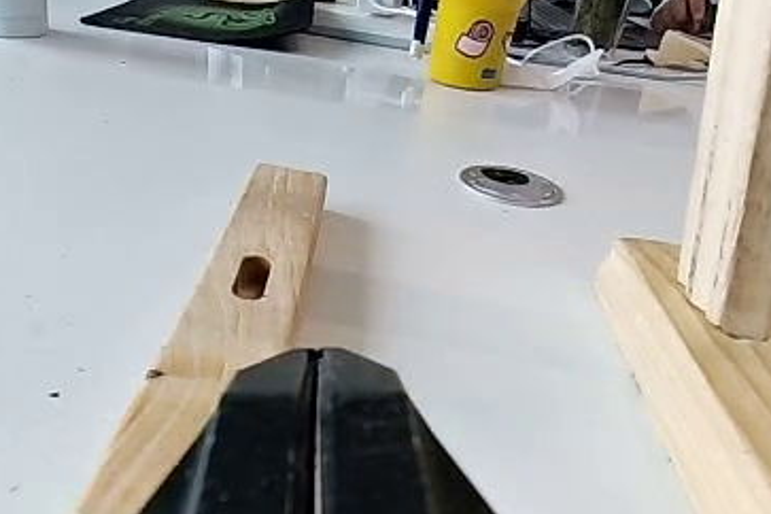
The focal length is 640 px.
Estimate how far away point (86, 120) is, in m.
0.395
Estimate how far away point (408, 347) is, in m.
0.226
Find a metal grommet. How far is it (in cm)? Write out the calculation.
Position in the image: (512, 185)
Edge pixels: (462, 172), (562, 200)
Size in pixels = √((562 − 462)² + (200 − 172)²) = 104 px
Actual size ≈ 5.8 cm
Depth = focal length × actual size / size in pixels = 640 × 5.8 / 104 = 35.7 cm
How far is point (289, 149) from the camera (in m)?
0.391
